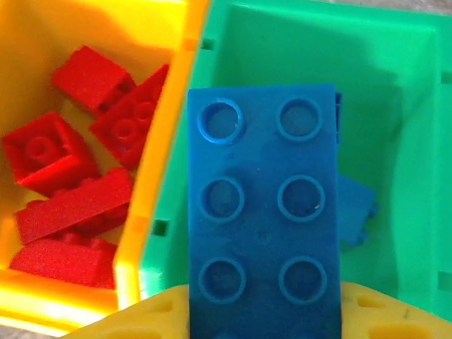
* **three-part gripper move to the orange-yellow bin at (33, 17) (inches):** left by 5.1 / up by 2.0 / forward by 6.5
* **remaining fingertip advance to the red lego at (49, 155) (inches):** 4.9
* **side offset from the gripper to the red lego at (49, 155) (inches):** left by 4.6
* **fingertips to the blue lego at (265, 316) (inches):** 0.6
